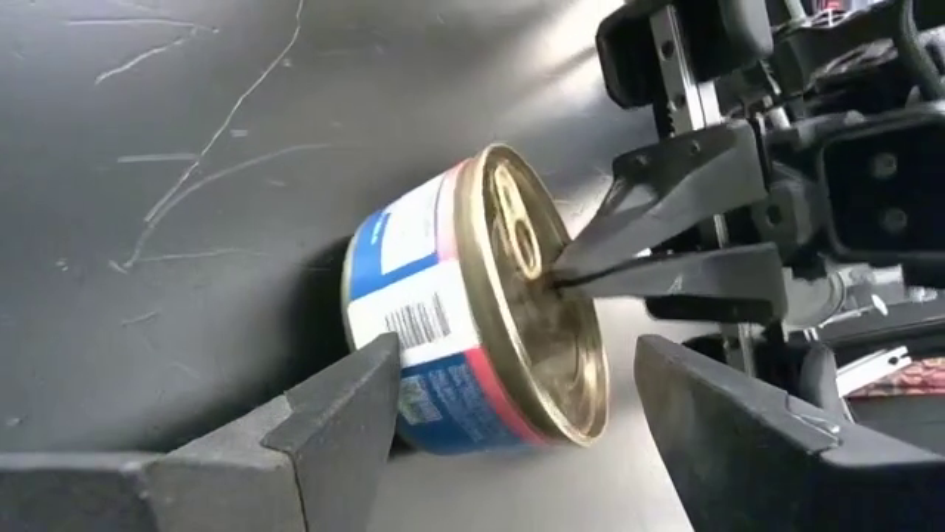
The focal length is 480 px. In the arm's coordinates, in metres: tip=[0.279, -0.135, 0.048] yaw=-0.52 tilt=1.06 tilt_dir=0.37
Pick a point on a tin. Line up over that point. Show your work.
Tin: at (443, 340)
Spot straight below the gripper: (520, 353)
Gap right in the picture ~ -0.015 m
Gap up in the picture ~ 0.003 m
Picture right, in the arm's axes = (cos(yaw), sin(yaw)) = (cos(-0.52), sin(-0.52)) = (0.868, -0.497)
Picture up, in the arm's axes = (-sin(yaw), cos(yaw)) = (0.497, 0.868)
Move = gap right * picture right + gap up * picture up = -0.015 * (0.868, -0.497) + 0.003 * (0.497, 0.868) = (-0.012, 0.010) m
Target = tip + move = (0.279, -0.135) + (-0.012, 0.010) = (0.267, -0.125) m
Distance to move = sqrt((-0.012)**2 + 0.010**2) = 0.016 m
Already lined up (within 0.02 m)? 0.016 < 0.02, so yes
